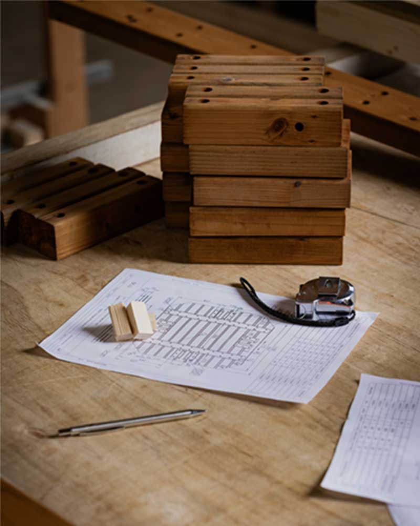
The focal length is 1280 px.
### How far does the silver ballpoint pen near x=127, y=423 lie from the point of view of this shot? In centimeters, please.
about 114.9 cm

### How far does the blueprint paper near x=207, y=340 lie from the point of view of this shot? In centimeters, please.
about 127.0 cm

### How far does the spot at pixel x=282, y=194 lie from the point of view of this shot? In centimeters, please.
about 137.8 cm

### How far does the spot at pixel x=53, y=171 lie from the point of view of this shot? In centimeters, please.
about 154.1 cm

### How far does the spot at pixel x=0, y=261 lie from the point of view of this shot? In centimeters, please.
about 141.9 cm

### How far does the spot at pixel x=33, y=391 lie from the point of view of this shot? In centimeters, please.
about 119.7 cm

